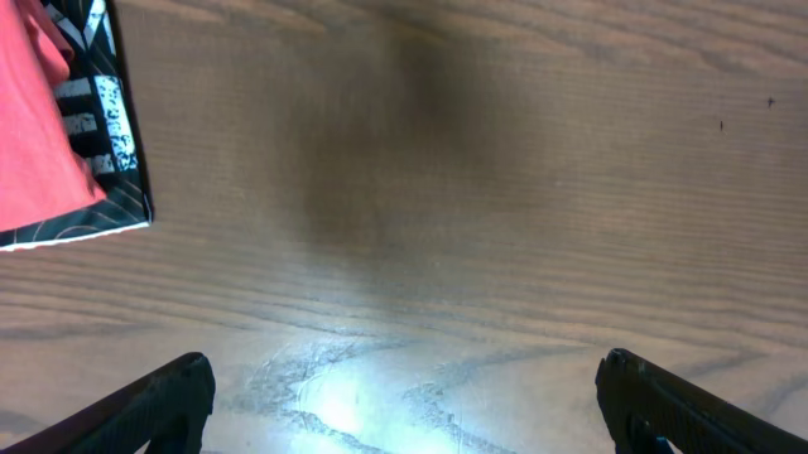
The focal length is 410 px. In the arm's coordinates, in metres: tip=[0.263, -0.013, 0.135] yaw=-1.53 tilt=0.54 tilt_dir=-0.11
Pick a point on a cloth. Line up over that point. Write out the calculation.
Cloth: pixel (48, 187)
Going straight down, the gripper lands at: (382, 305)
Offset right in the image: about -0.160 m
Offset up in the image: about 0.058 m
Image right, in the arm's axes = (cos(yaw), sin(yaw)) = (cos(-1.53), sin(-1.53)) = (0.041, -0.999)
Image up, in the arm's axes = (-sin(yaw), cos(yaw)) = (0.999, 0.041)
Move = offset right * image right + offset up * image up = -0.160 * (0.041, -0.999) + 0.058 * (0.999, 0.041) = (0.051, 0.162) m
Goal = tip + move = (0.263, -0.013) + (0.051, 0.162) = (0.314, 0.149) m
Distance to move = sqrt(0.051^2 + 0.162^2) = 0.170 m
Lined up before the move (within 0.02 m)? 0.170 >= 0.02, so no
